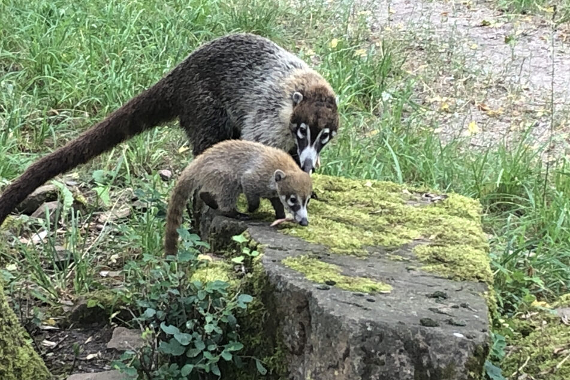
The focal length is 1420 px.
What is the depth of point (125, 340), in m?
6.285
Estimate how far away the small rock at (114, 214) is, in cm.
903.1
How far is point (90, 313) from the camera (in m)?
6.691
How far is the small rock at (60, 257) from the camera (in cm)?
765.6
